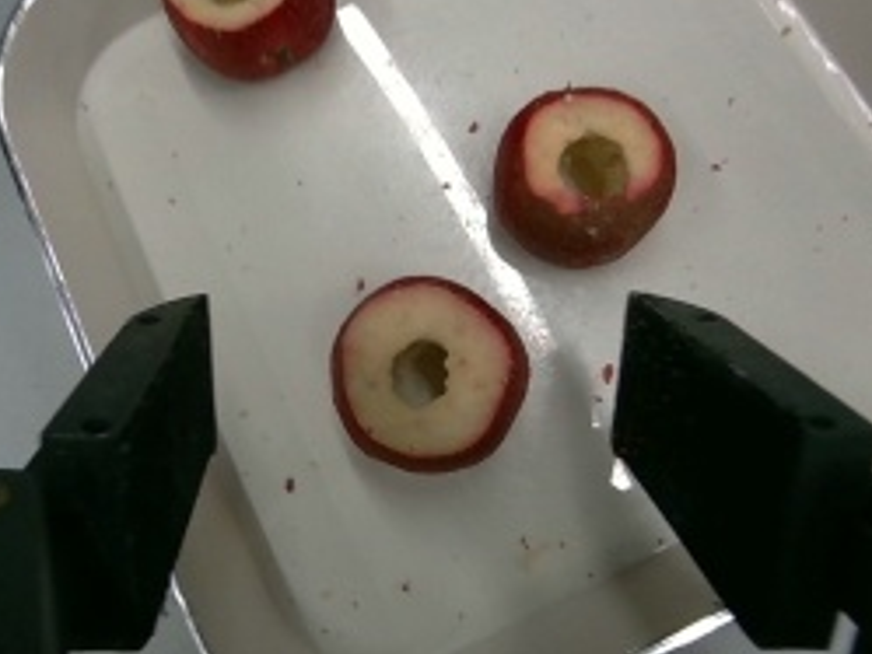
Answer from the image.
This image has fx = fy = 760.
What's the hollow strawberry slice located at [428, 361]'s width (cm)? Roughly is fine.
3 cm
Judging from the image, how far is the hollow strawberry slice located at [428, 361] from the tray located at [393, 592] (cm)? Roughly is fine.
4 cm
